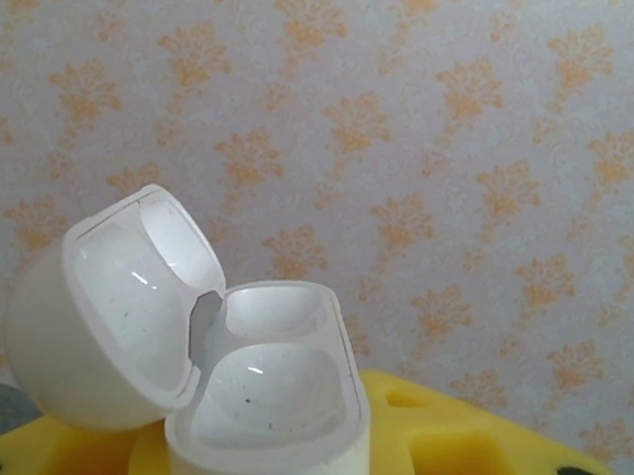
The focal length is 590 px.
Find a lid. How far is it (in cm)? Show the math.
Position in the image: (141, 266)
Edges: (103, 211), (199, 369)
Size in pixels = √((199 - 103)² + (369 - 211)²) = 185 px
Physical size ≈ 2.4 cm
Distance = focal length · physical size / size in pixels = 590 · 2.4 / 185 = 7.7 cm
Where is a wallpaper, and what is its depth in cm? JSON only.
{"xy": [434, 63], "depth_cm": 47.5}
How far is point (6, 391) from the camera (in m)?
0.534
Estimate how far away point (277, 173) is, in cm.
49.8
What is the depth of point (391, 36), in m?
0.470
